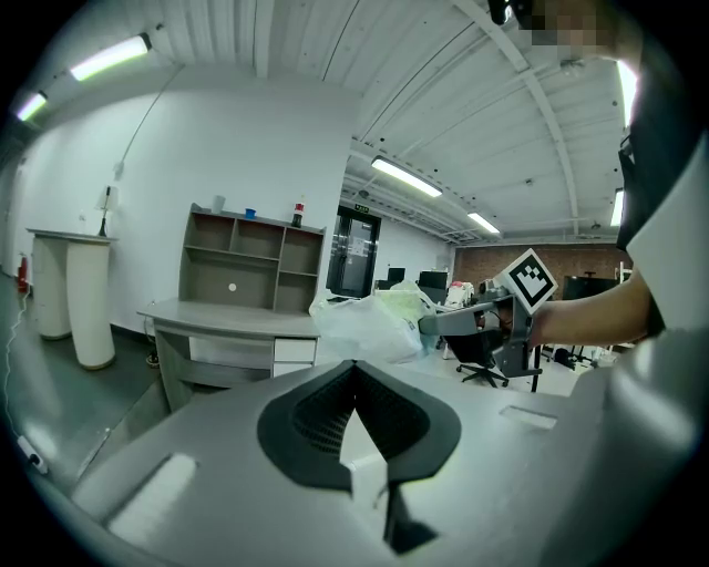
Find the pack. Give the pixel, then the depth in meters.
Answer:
[367, 328], 0.181 meters

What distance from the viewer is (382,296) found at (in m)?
0.195

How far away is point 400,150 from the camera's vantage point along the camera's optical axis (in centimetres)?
202.1

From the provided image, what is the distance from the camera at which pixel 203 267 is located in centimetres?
88.7

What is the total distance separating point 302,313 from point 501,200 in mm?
3991

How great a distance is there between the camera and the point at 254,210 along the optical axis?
94.2cm

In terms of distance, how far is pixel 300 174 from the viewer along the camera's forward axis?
1085 mm

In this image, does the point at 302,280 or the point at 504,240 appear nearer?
the point at 302,280

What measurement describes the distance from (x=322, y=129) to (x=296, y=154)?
1.203 ft

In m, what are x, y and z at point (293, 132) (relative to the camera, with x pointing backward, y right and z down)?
(-1.011, -0.483, -1.174)

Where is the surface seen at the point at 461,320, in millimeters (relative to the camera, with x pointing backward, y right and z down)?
(-194, 139, 51)

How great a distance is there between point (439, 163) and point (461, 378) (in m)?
3.038

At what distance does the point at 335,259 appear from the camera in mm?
3878

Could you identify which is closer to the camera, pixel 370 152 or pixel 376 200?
pixel 370 152

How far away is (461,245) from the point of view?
5.040m

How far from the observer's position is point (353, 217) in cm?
394.3

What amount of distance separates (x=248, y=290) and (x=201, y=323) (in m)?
0.449

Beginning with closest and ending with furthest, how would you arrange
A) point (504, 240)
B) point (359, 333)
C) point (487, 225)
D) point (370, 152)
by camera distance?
point (359, 333)
point (370, 152)
point (487, 225)
point (504, 240)
